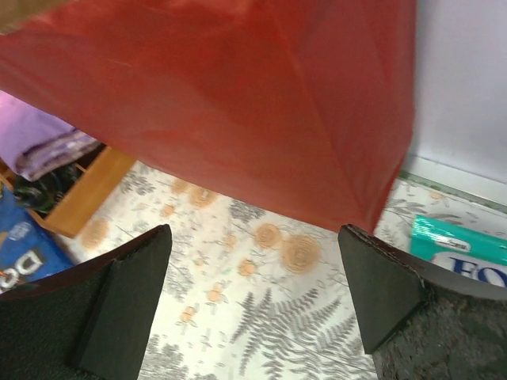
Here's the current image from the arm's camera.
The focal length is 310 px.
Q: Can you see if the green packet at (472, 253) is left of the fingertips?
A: No.
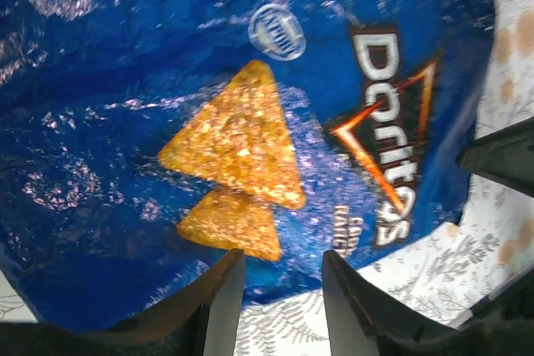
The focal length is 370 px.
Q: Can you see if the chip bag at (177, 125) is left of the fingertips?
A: Yes.
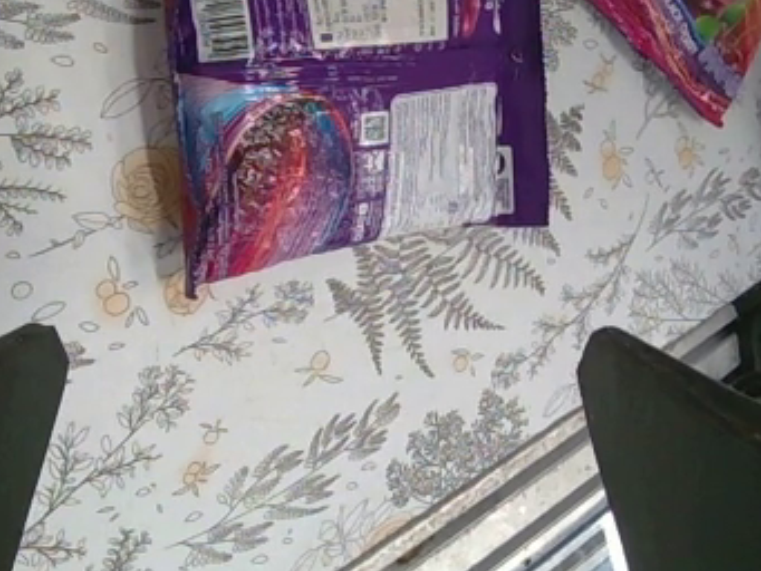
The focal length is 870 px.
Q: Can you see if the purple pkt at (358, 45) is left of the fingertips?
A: No.
